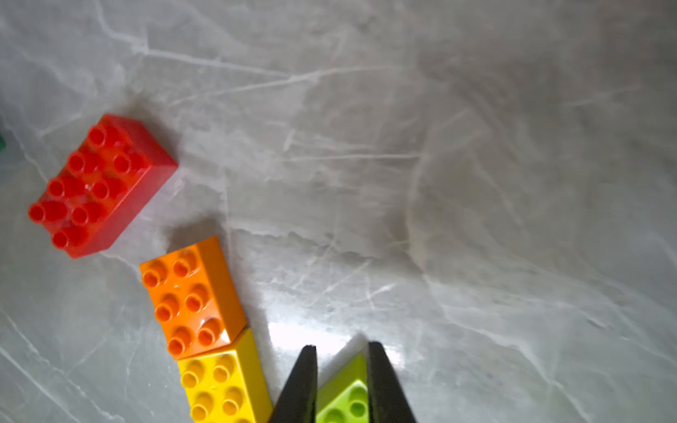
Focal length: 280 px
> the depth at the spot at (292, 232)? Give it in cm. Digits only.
14.3
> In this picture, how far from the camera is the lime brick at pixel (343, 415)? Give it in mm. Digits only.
132
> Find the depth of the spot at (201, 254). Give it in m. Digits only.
0.130
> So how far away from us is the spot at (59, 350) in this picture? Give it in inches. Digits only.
6.5
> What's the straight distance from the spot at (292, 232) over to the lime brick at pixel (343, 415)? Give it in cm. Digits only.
8.4
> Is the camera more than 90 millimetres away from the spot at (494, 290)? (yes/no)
yes
